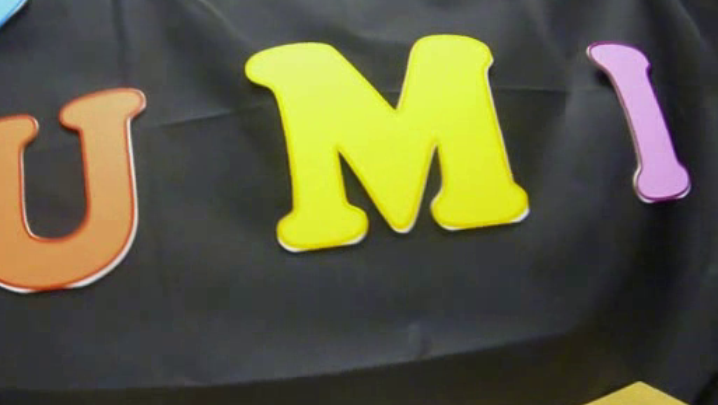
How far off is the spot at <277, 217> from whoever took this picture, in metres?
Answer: 0.53 metres
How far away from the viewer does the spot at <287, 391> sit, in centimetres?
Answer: 49 centimetres
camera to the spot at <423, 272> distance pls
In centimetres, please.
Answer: 56 centimetres
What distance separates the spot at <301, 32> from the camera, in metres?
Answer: 0.57 metres
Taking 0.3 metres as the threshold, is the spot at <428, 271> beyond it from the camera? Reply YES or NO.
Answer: YES
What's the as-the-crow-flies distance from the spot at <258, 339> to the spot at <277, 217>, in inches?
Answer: 7 inches
